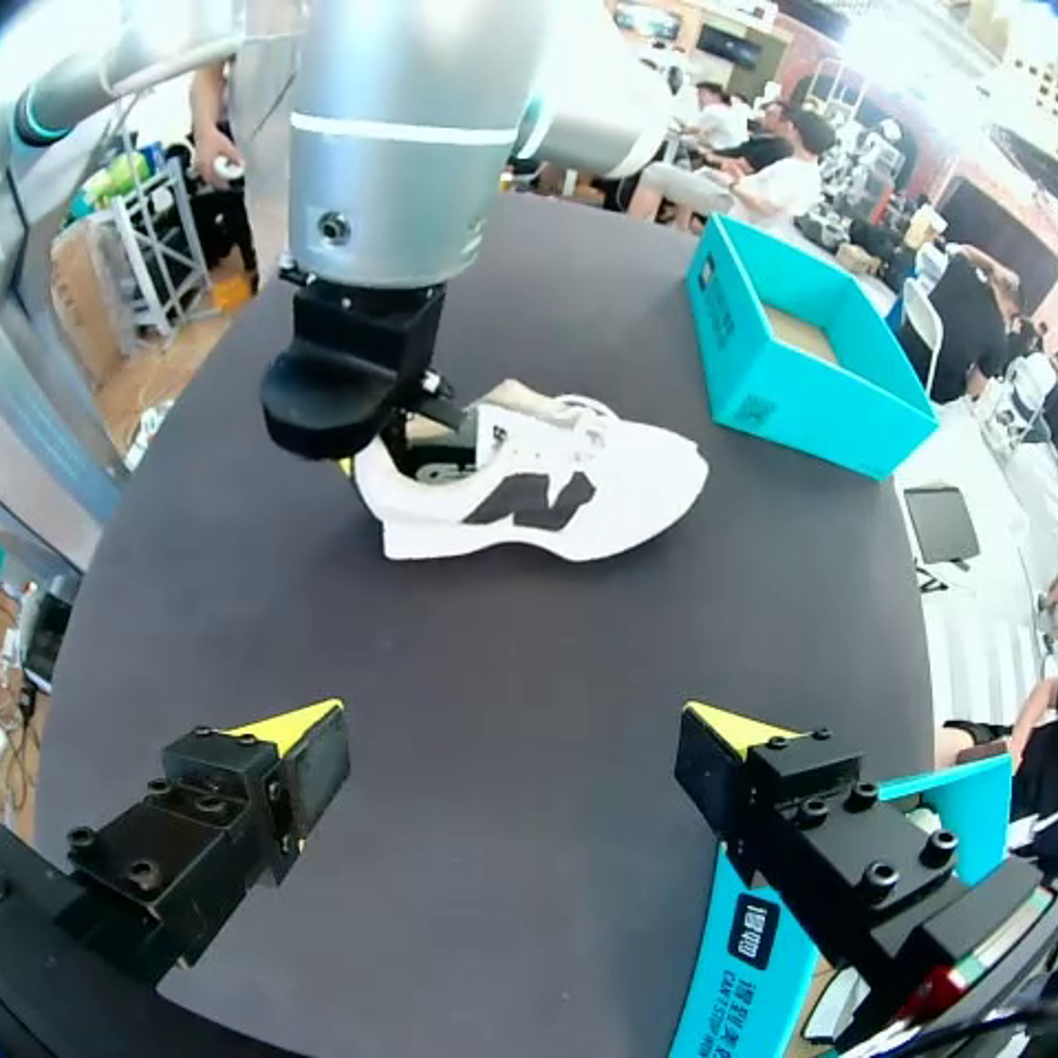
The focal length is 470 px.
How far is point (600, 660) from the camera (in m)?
0.37
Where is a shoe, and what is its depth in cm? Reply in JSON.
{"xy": [578, 483], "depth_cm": 34.2}
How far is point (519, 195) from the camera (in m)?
0.76
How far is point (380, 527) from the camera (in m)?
0.40
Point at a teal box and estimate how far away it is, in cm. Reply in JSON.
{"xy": [858, 413], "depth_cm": 42.6}
